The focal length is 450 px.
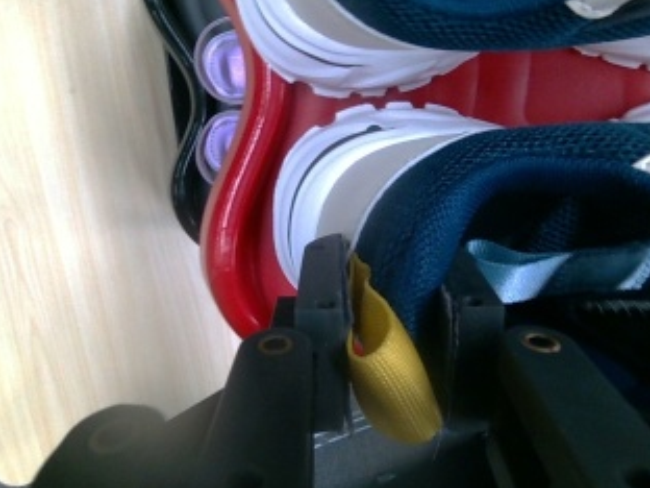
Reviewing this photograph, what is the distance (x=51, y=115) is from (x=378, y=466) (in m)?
1.365

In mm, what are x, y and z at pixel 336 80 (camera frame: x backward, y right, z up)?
(-166, 4, 60)

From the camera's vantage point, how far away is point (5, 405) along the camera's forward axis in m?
0.466

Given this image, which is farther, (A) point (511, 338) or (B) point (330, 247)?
(B) point (330, 247)

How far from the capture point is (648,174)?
0.298 feet

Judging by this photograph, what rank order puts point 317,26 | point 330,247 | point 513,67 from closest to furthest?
point 330,247 < point 317,26 < point 513,67

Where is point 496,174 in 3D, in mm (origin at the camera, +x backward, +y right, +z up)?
(-95, 36, 15)

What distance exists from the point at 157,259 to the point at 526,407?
0.471 m

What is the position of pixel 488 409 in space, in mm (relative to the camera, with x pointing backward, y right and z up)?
(-80, 29, -30)

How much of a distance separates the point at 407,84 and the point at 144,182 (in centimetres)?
36.4

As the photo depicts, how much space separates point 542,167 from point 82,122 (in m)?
0.449

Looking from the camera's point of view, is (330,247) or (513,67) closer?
(330,247)

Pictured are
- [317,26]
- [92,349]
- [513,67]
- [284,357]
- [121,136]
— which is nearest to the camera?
[284,357]

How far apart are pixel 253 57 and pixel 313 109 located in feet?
0.102

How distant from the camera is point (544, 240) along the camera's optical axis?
4.53 inches

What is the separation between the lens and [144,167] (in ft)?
1.516

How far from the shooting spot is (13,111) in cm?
41.5

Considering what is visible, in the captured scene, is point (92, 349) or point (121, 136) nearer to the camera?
point (121, 136)

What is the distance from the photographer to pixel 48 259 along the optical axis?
45.0cm

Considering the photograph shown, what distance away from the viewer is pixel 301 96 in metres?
0.186

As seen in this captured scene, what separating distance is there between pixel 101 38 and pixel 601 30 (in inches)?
17.31

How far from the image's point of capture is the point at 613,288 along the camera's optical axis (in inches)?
4.38

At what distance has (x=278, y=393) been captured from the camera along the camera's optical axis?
6.3 centimetres
